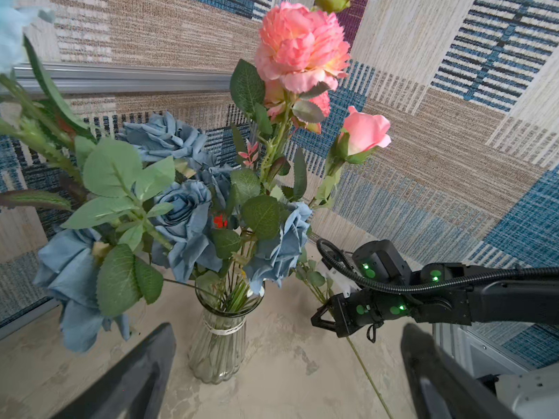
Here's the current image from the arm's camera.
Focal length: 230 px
(1) The gripper should point straight at the vase @ (217,350). How far must it move in each in-plane direction (centimeters)? Reply in plain English.
Solution: Roughly 11 cm to the left and 27 cm down.
(2) The gripper should point straight at the pink flower sprig @ (249,156). How far must it move in each in-plane direction (centimeters)? Reply in plain English.
Solution: Roughly 4 cm to the left and 2 cm up.
(3) Forward gap along the gripper's axis between gripper tips and the pink flower sprig @ (249,156) (centimeters)? Reply in plain English.
Solution: About 18 cm.
